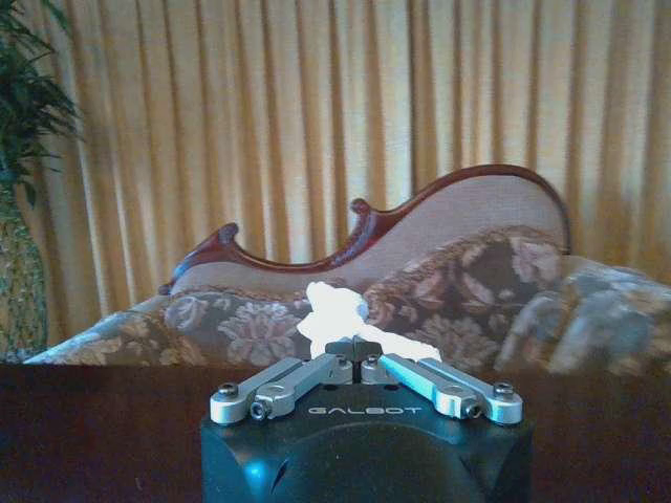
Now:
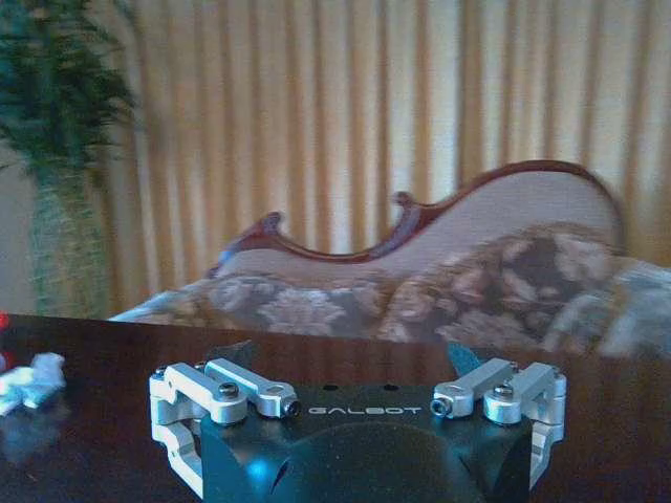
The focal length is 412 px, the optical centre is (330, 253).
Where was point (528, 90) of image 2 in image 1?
[477, 95]
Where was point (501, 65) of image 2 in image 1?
[450, 71]
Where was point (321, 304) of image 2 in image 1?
[282, 317]
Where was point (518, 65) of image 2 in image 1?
[466, 71]
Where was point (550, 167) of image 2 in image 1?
[501, 171]
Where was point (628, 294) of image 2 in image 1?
[580, 295]
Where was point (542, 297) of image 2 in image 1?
[500, 299]
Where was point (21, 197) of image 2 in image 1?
out of view
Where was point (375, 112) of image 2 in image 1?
[329, 118]
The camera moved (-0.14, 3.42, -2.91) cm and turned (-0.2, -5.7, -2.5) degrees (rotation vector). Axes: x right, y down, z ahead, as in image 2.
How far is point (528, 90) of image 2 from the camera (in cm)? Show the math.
In image 1: (477, 95)
Lens distortion: small
With the camera's turn undone = (477, 95) rotated by (0.2, 5.7, 2.5) degrees = (533, 94)
Disparity in x = 533 - 528 = 5 px, too small to triangulate
Depth by eye ≈ 201.5 cm
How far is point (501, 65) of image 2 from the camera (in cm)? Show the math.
In image 1: (450, 71)
Lens distortion: small
With the camera's turn undone = (450, 71) rotated by (0.2, 5.7, 2.5) degrees = (504, 69)
Disparity in y = 69 - 65 = 4 px, too small to triangulate
Depth by eye ≈ 201.3 cm
